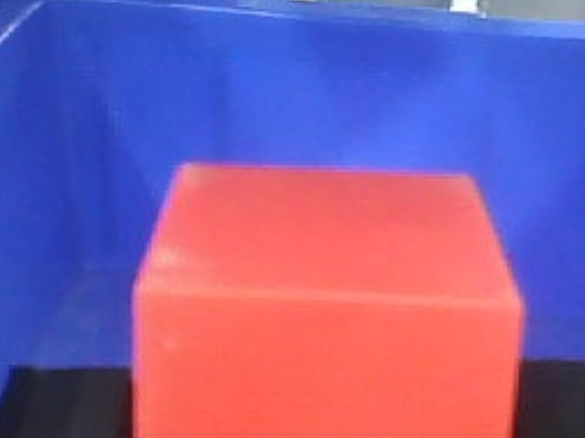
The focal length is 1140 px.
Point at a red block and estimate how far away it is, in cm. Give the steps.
Location: (331, 315)
Edges: (135, 384), (513, 397)
Size in pixels = √((513 - 135)² + (397 - 384)²) = 378 px
Physical size ≈ 3.5 cm
Distance = focal length × physical size / size in pixels = 1140 × 3.5 / 378 = 10.6 cm
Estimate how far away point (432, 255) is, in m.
0.113
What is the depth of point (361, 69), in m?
0.570
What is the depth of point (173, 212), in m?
0.122
